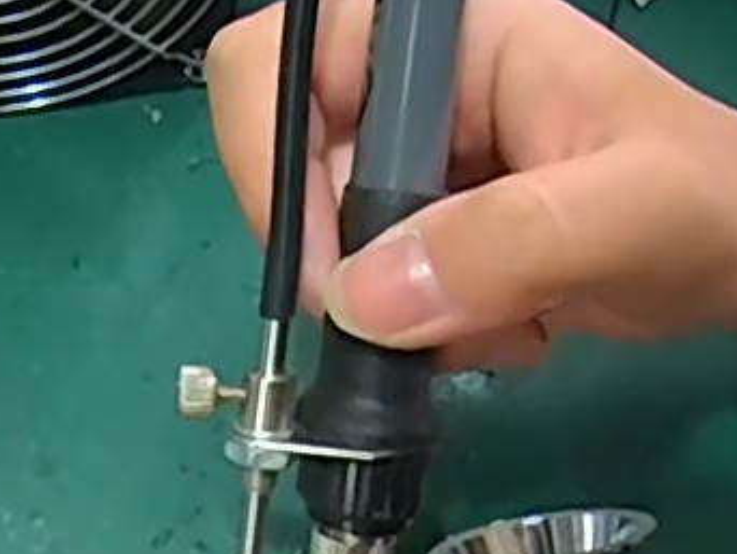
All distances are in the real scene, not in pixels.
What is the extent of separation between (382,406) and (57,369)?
0.407ft

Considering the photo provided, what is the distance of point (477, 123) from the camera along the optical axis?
0.688 ft

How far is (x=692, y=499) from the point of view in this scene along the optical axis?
29.8 cm

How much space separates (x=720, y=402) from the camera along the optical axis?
12.43 inches

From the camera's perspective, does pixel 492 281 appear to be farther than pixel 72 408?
No

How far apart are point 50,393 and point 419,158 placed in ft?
0.443

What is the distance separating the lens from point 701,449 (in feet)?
1.004

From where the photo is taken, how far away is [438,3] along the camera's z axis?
0.191 meters

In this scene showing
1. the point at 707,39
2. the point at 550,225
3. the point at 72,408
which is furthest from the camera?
the point at 707,39

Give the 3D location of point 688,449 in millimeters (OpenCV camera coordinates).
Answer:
(73, 39, 305)

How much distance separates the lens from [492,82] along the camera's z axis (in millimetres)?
205

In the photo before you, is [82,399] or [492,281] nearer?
[492,281]

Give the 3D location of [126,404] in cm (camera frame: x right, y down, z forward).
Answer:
(-5.6, 2.9, 29.1)

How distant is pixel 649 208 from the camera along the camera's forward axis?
0.609 feet

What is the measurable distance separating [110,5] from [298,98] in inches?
5.20

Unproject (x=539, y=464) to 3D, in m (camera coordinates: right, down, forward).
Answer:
(0.038, 0.042, 0.298)

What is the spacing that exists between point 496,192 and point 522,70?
0.031 m

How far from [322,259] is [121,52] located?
143 mm

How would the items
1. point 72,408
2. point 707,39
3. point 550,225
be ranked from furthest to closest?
point 707,39 → point 72,408 → point 550,225

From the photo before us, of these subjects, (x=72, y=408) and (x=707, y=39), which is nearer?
(x=72, y=408)

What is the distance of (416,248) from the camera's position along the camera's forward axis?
0.184m

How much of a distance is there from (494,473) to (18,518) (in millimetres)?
106

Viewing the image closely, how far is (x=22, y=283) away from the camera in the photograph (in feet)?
0.992
